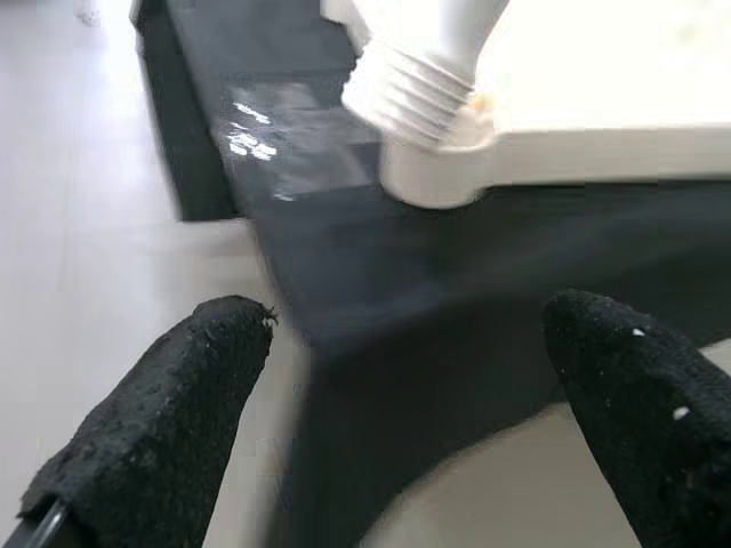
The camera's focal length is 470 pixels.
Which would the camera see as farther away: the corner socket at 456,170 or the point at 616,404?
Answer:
The corner socket at 456,170
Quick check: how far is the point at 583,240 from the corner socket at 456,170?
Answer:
Approx. 75 millimetres
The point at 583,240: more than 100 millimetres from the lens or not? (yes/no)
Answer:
Yes
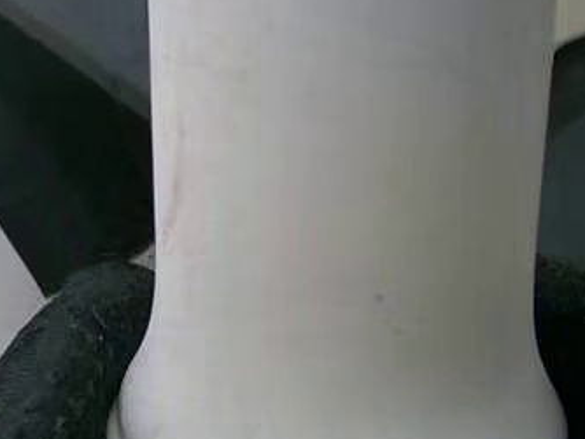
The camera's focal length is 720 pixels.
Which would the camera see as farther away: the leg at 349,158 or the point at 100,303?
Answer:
The point at 100,303
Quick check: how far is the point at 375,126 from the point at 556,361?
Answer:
Approx. 34 millimetres
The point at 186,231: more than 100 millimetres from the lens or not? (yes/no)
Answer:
No
